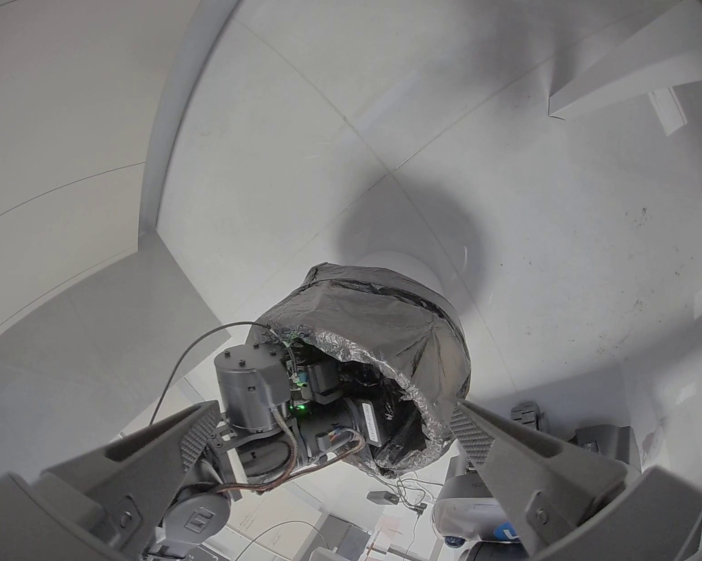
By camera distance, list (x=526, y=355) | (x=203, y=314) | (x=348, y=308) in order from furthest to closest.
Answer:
(x=203, y=314) > (x=526, y=355) > (x=348, y=308)

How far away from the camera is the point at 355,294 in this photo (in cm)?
20.7

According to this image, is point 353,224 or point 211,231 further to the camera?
point 211,231

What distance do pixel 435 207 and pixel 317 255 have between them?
23.5 centimetres

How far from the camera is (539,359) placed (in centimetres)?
34.8

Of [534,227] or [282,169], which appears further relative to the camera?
[282,169]

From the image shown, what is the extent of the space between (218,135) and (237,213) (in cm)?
18.1

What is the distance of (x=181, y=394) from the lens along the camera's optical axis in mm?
1595

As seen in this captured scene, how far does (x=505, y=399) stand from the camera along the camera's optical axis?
0.41 m

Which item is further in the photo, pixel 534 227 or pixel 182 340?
pixel 182 340

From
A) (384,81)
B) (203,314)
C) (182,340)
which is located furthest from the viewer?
(203,314)

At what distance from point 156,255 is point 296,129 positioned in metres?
0.72

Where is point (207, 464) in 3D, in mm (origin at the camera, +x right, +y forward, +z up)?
(-101, 120, -133)

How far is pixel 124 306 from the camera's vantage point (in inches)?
21.31

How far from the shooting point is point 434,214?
0.33 metres

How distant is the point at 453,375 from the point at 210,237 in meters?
0.65

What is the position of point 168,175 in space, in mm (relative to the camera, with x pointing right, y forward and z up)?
(-533, 534, 321)

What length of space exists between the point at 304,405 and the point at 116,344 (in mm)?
725

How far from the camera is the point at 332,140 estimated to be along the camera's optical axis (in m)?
0.34

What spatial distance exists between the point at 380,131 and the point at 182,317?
0.80 metres

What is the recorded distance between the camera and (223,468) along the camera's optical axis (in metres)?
0.12

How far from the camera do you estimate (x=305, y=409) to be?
0.20 meters

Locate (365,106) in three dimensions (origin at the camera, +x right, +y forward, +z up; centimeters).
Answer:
(2.5, 29.1, 25.0)
